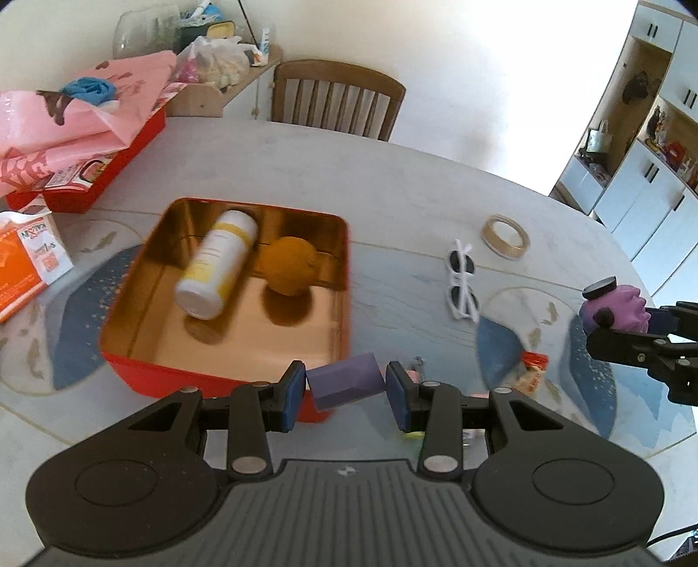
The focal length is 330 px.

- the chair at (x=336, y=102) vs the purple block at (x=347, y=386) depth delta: 92.4 cm
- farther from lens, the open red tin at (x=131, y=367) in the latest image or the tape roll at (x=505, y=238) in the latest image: the tape roll
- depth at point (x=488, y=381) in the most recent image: 30.3 cm
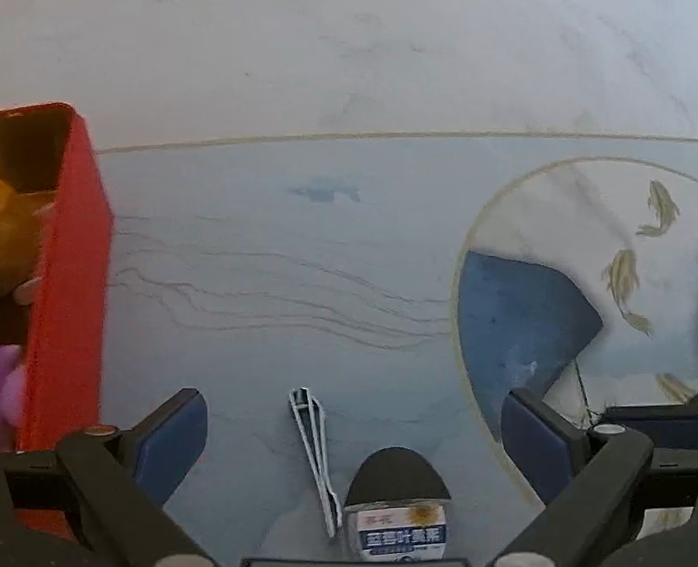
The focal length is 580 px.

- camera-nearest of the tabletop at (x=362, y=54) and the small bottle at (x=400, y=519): the small bottle
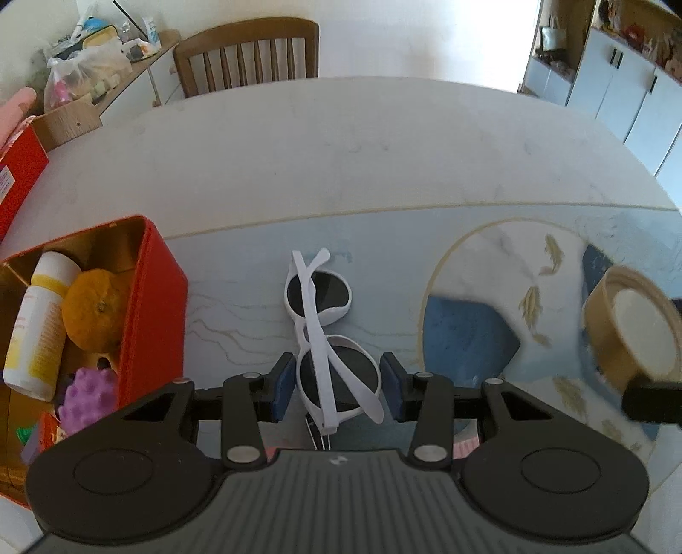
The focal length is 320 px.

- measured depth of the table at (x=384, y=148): 30.5 cm
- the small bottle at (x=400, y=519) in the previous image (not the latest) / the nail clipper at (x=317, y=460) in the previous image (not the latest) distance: 4.0 cm
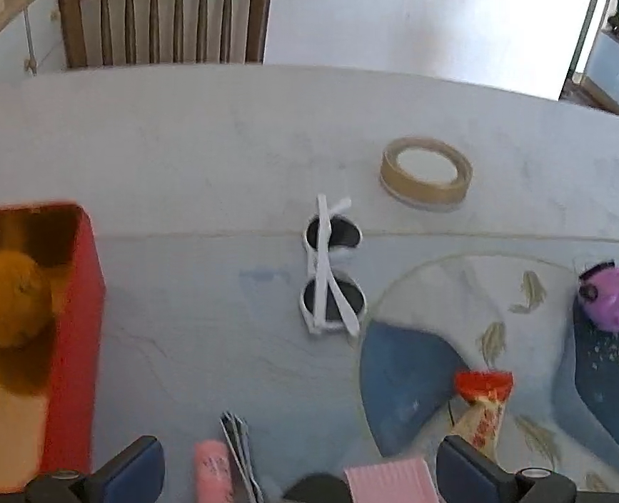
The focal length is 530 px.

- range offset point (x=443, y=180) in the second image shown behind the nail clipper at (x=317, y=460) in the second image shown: 9.2 cm
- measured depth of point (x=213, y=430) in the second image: 21.2 cm
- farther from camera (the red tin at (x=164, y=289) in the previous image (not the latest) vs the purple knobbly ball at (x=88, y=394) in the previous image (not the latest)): the red tin
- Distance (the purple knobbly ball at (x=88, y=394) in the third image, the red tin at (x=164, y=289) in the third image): 8.1 cm
